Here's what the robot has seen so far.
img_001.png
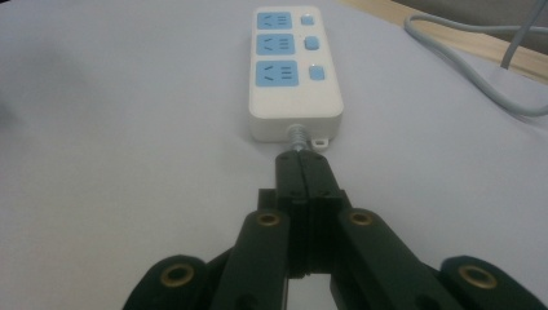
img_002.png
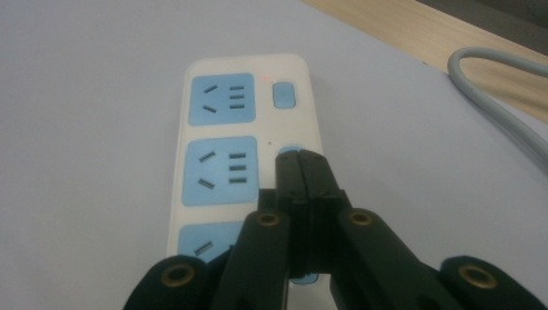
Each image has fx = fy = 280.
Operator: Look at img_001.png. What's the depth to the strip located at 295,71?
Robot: The strip located at 295,71 sits about 0.233 m away.
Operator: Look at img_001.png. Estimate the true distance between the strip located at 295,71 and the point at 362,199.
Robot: About 0.115 m, straight-line.
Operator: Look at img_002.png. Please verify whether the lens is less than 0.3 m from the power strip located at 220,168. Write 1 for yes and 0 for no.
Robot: 1
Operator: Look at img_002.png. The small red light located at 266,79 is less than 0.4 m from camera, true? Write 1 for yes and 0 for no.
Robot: 1
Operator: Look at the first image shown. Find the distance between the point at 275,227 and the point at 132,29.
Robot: That's roughly 0.349 m.
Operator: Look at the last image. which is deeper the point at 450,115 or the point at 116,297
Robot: Farther: the point at 450,115
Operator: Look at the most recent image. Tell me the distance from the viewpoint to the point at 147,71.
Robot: 0.203 m from the camera.
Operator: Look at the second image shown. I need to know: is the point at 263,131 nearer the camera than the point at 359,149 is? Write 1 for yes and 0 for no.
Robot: 1
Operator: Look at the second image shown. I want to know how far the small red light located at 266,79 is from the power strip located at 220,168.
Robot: Straight line: 0.060 m.
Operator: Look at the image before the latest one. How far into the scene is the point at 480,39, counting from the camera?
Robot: Estimated at 0.331 m.
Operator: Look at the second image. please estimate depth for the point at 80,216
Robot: The point at 80,216 sits about 0.152 m away.
